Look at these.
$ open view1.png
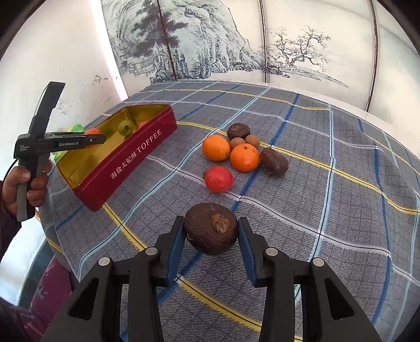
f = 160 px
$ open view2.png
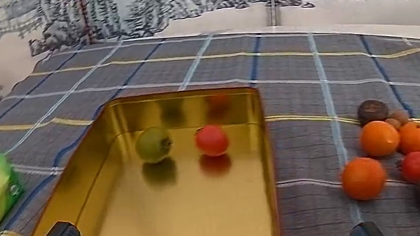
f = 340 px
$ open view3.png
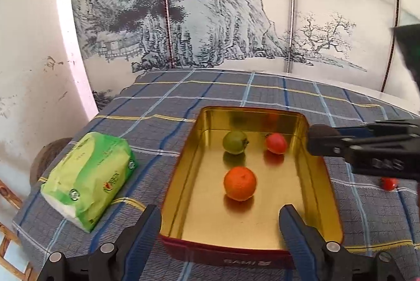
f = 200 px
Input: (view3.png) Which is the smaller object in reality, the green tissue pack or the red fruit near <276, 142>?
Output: the red fruit
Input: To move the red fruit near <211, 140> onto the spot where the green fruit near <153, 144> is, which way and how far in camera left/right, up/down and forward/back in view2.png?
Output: 0.057 meters to the left, 0.004 meters down and 0.006 meters back
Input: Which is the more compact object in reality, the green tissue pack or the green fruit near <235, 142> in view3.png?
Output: the green fruit
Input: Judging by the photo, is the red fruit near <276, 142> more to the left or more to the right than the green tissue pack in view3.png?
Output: right
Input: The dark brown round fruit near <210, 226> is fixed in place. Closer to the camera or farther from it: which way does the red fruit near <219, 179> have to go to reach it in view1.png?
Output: closer
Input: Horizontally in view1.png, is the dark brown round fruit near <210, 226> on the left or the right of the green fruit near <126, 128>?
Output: right
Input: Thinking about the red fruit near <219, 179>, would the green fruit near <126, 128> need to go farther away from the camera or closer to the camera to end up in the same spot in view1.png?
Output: closer
